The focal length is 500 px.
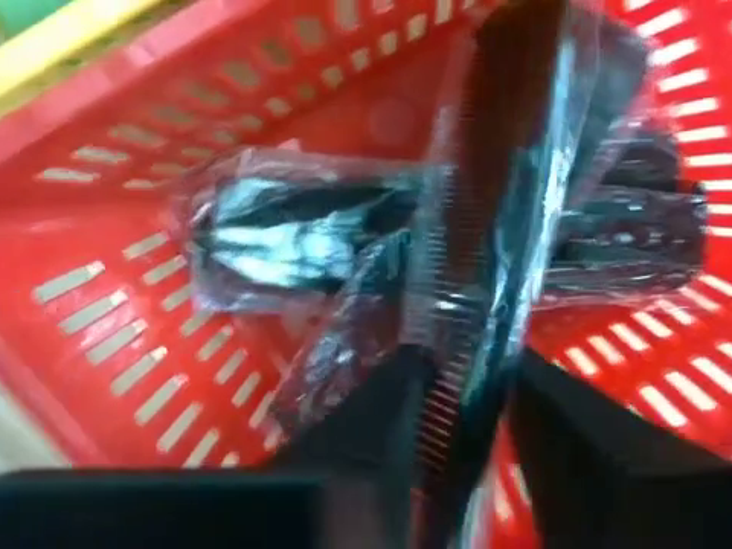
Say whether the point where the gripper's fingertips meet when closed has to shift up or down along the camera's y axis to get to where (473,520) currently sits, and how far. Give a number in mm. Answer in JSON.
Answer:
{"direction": "down", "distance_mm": 25}

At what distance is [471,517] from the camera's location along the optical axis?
0.086 meters

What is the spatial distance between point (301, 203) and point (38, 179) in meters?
0.047

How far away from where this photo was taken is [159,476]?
3.6 cm

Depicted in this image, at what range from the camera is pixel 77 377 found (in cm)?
9.4

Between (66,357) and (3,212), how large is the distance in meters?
0.026

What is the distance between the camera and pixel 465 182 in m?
0.092

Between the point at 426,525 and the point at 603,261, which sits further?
the point at 603,261

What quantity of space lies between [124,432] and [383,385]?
0.169ft

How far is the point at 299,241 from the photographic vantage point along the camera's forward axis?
4.44 inches

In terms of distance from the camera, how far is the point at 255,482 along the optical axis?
3.5cm

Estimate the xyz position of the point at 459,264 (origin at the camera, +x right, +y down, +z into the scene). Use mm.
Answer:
(17, -2, 89)

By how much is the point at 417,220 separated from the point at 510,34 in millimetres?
39

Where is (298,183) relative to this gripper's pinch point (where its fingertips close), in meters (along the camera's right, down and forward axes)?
(-0.037, -0.039, 0.006)

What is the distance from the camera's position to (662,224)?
10.6 cm

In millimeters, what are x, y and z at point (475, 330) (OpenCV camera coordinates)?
(19, 10, 85)

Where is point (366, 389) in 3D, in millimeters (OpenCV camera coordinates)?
(0, 18, 80)

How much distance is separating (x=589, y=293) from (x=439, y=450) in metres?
0.053

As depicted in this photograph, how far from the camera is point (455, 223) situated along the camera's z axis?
0.302 feet

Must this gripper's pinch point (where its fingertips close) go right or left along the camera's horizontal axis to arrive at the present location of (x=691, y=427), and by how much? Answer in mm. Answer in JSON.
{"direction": "right", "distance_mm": 52}

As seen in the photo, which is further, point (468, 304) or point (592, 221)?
point (592, 221)

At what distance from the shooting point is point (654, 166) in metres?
0.106

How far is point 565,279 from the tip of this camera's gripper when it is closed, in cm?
2.9

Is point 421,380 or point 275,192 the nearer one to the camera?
point 421,380
